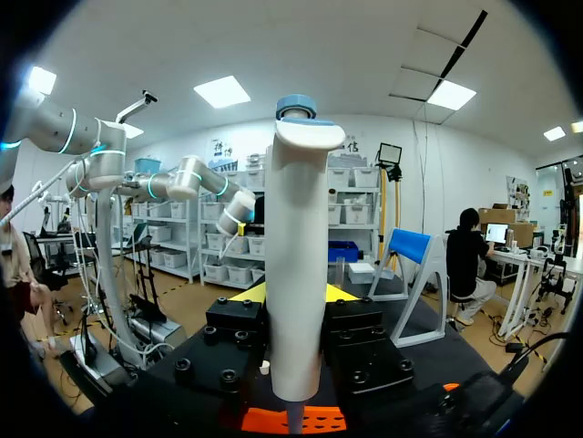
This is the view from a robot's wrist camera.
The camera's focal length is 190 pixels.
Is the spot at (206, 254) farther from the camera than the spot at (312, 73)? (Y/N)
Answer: Y
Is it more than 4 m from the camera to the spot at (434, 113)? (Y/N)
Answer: N
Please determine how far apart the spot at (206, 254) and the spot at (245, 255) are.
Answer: The distance is about 0.86 m.
